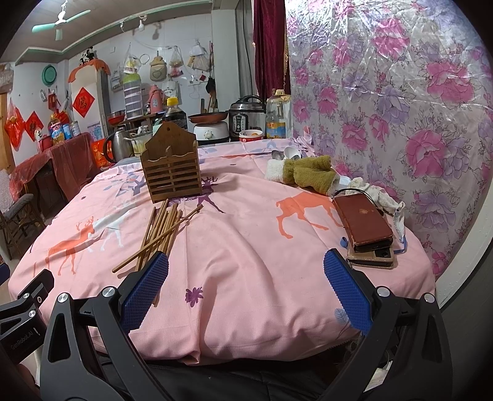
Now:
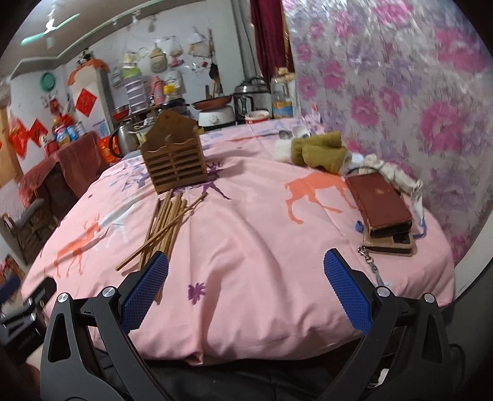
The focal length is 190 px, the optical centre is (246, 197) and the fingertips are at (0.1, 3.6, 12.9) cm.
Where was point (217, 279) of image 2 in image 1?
[213, 285]
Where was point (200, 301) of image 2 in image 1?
[198, 303]
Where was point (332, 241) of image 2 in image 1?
[319, 254]
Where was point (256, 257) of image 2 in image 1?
[249, 267]
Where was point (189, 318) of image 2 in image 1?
[188, 319]
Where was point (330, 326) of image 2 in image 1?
[318, 329]
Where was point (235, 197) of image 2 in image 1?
[229, 211]
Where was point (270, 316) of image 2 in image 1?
[263, 319]
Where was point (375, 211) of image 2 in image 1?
[359, 228]
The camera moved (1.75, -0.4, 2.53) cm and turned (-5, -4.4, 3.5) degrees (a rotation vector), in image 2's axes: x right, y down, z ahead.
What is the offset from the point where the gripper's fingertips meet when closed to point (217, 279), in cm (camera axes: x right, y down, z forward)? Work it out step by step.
In image 1: (213, 285)
Lens distortion: small
With the camera's turn undone = (213, 285) rotated by (5, 4.4, -3.5) degrees = (233, 266)
Shift in x = 233 − 217 = 16 px
Pixels from centre = 233 − 246 = -13 px
Depth = (focal length × move right − pixels from centre × move ahead) / shift = (190 × 1.75 − (-13) × 2.53) / 16 = (332.5 − (-32.89)) / 16 = 365.39 / 16 = 22.8 cm
Right of the camera ≈ -3.8 cm
Down from the camera ≈ 10.7 cm
From the fingertips = (right, down, depth) − fingertips = (-3.8, 10.7, 22.8) − (0.1, 3.6, 12.9) = (-3.9, 7.1, 9.9) cm
Would the fingertips close on that exact spot? no
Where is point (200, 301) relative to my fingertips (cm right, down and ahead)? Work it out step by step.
In image 1: (198, 303)
Lens distortion: large, but it has little effect on this depth
With the camera's turn undone = (198, 303) rotated by (5, 4.4, -3.5) degrees = (221, 283)
Shift in x = 221 − 200 = 21 px
Pixels from centre = 221 − 246 = -25 px
Depth = (focal length × move right − pixels from centre × move ahead) / shift = (190 × 1.75 − (-25) × 2.53) / 21 = (332.5 − (-63.25)) / 21 = 395.75 / 21 = 18.8 cm
Right of the camera ≈ -5.2 cm
Down from the camera ≈ 11.7 cm
From the fingertips = (right, down, depth) − fingertips = (-5.2, 11.7, 18.8) − (0.1, 3.6, 12.9) = (-5.3, 8.1, 5.9) cm
Would the fingertips close on that exact spot? no
